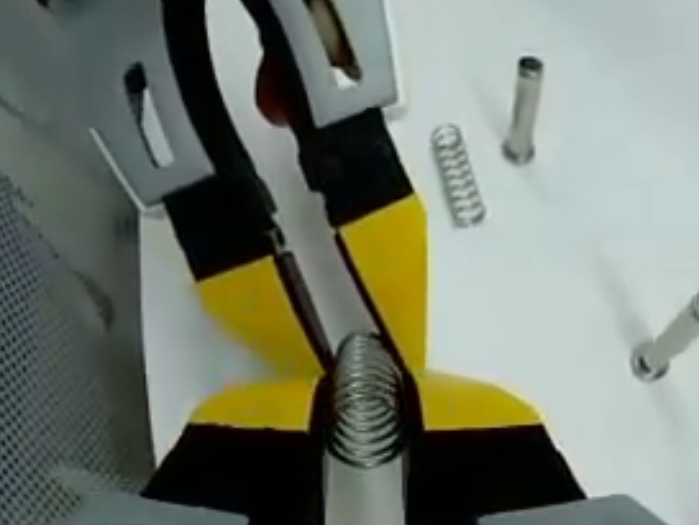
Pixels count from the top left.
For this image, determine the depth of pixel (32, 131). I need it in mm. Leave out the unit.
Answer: 249
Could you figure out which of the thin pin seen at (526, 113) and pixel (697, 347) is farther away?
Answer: thin pin seen at (526, 113)
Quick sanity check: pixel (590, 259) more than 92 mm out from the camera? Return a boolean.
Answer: true
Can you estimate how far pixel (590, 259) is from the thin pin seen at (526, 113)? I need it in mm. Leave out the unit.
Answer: 72
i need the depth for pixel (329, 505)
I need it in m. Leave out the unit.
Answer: 0.189
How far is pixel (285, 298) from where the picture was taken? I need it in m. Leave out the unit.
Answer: 0.129
